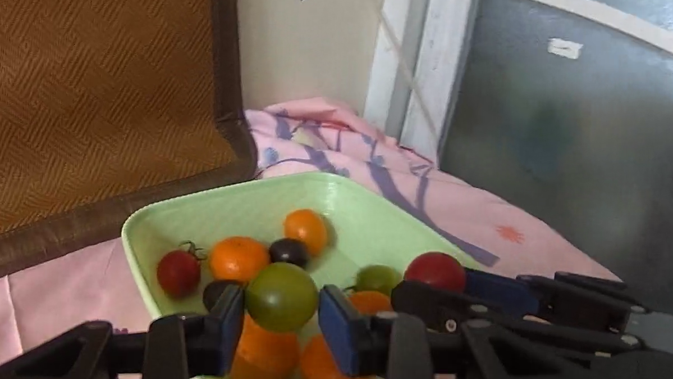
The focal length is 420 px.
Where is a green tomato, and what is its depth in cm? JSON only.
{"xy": [282, 297], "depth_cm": 14.1}
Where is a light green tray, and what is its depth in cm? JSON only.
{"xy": [372, 231], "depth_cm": 29.0}
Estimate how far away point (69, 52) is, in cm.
29.7
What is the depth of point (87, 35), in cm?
30.0
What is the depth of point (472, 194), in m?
0.419
